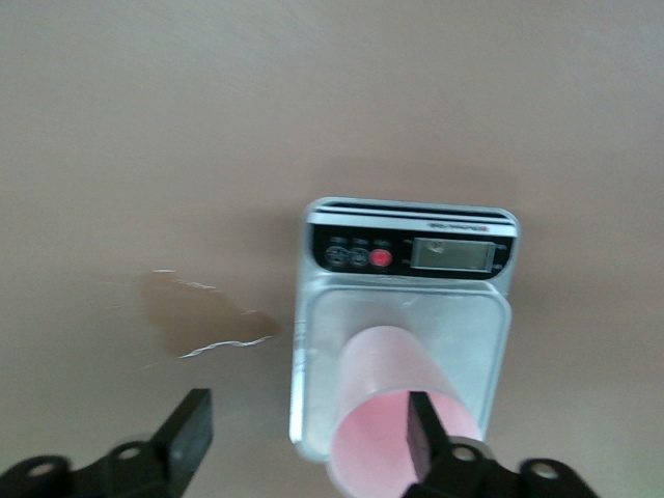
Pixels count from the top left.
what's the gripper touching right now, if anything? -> One of the black gripper fingers appears to be at the open mouth of the pink cup.
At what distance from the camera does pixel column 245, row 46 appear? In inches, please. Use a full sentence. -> Pixel column 245, row 46 sits 9.6 inches from the camera.
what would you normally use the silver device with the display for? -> It's a digital scale, used to weigh things such as ingredients.
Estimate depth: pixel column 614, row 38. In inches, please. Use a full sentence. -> Pixel column 614, row 38 sits 10.0 inches from the camera.
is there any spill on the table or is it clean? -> small puddle of liquid spilled
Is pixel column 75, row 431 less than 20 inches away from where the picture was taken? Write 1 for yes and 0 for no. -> 1
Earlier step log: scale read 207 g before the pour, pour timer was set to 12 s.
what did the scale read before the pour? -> 207 g
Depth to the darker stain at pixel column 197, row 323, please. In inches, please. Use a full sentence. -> The z-distance from the camera to the darker stain at pixel column 197, row 323 is 11.9 inches.
